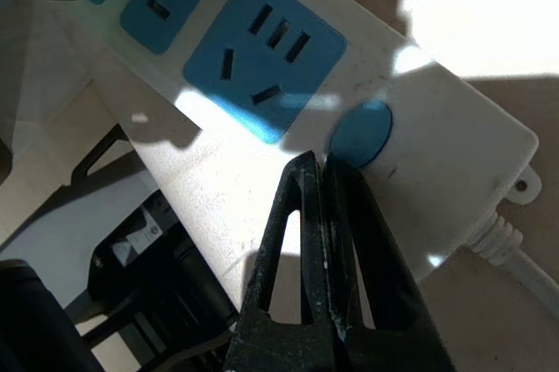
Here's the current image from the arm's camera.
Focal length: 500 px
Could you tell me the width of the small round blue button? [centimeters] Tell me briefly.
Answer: 1.3 centimeters wide.
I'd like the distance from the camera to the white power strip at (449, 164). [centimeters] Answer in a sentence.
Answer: The camera is 12.3 centimeters from the white power strip at (449, 164).
